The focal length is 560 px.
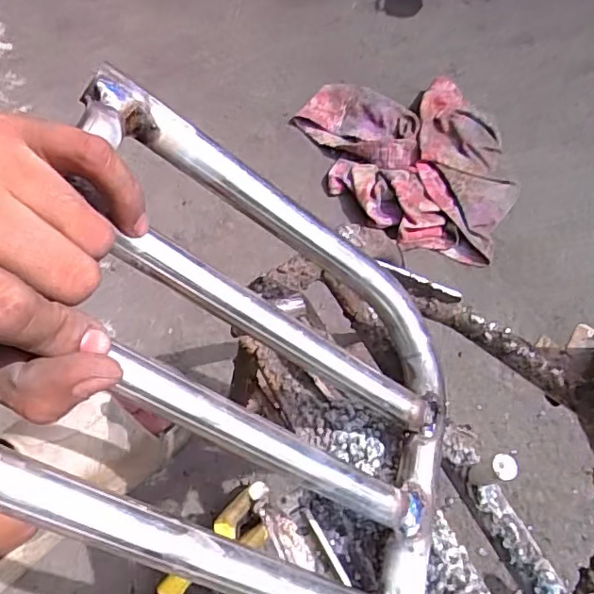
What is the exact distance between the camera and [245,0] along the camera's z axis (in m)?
0.903

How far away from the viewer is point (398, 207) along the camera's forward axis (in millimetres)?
682

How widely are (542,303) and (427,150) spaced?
0.234 meters

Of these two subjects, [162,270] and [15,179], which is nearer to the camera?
[15,179]

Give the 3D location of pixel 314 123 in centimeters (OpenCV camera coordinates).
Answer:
(2.4, -23.8, 76.5)

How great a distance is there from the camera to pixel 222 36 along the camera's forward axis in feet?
2.805

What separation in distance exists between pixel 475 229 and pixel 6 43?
74.1cm

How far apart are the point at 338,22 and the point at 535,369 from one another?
70.1 cm

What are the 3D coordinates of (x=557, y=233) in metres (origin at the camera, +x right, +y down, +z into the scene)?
(0.330, -0.081, 0.705)

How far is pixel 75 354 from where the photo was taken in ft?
0.626

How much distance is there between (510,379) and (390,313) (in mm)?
348

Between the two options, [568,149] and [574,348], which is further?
[568,149]

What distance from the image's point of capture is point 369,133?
0.741 m

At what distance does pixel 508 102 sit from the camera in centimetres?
79.7

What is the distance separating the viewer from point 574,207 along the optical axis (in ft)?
2.379

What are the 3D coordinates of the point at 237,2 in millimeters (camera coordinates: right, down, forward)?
(-97, -476, 899)

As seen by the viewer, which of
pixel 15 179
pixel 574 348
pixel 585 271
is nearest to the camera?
pixel 15 179

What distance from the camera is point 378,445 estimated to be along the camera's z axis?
1.041 ft

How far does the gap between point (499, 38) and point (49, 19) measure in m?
0.697

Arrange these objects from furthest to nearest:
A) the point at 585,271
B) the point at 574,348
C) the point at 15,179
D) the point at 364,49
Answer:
the point at 364,49 → the point at 585,271 → the point at 574,348 → the point at 15,179

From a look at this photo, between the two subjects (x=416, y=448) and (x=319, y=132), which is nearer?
(x=416, y=448)

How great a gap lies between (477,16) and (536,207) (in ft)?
1.181

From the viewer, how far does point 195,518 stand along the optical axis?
0.544 meters
